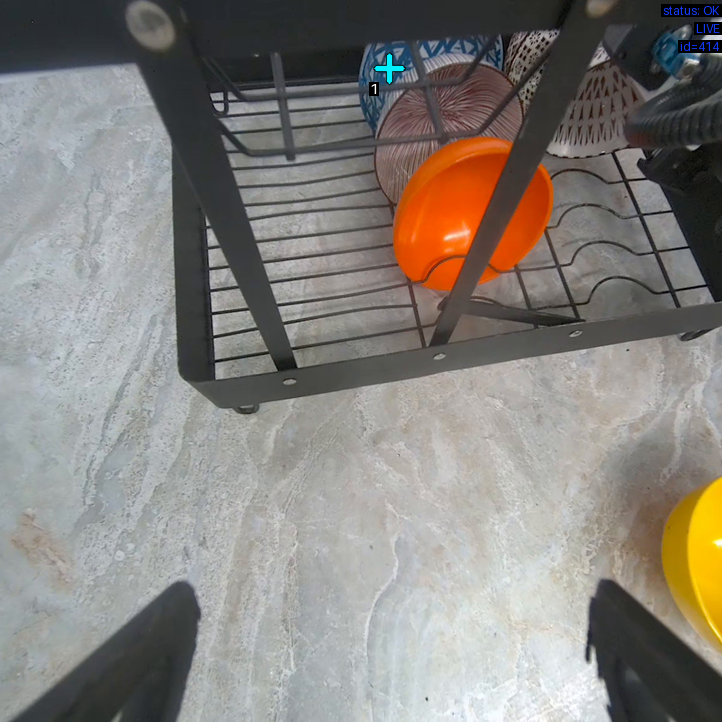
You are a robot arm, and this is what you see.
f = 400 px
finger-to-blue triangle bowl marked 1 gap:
0.324 m.
